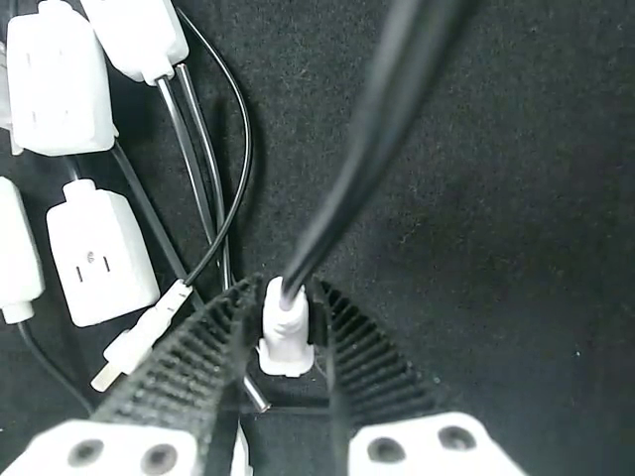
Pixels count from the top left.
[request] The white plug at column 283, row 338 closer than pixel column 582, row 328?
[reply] yes
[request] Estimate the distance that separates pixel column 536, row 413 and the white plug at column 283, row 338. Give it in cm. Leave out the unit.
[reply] 11.4
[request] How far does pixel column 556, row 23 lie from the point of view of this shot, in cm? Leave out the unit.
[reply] 17.3
